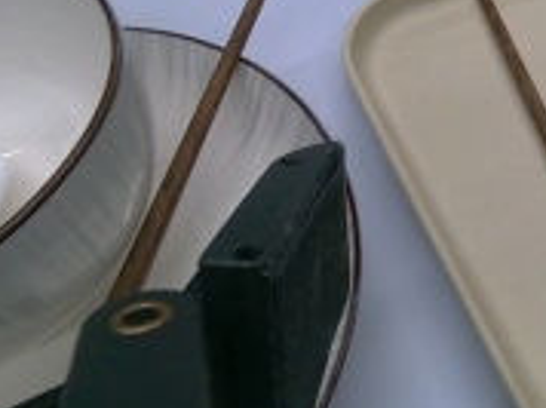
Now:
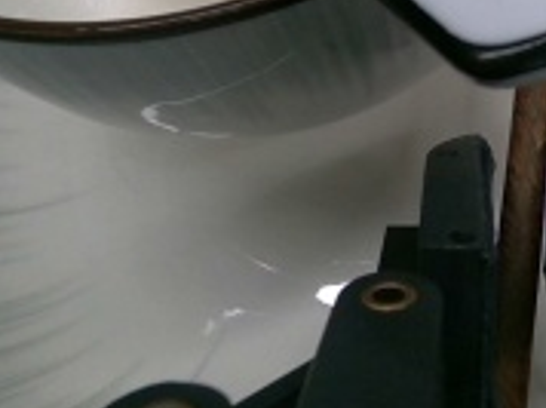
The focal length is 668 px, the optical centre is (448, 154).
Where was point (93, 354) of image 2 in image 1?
out of view
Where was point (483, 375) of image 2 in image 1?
on the gripper
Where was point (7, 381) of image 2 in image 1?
out of view
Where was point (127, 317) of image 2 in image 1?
out of view
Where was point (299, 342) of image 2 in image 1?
out of view
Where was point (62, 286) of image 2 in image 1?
out of view
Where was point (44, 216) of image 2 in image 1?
out of view
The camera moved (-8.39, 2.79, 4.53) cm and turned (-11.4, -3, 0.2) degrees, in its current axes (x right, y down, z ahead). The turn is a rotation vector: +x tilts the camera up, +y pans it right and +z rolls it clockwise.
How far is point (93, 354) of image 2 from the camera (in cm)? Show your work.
Same point in image 1: out of view, so can't triangulate
Depth by eye: about 11.9 cm
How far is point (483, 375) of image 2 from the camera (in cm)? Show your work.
Same point in image 1: it moves with the camera, so can't triangulate
Depth by eye: about 7.5 cm
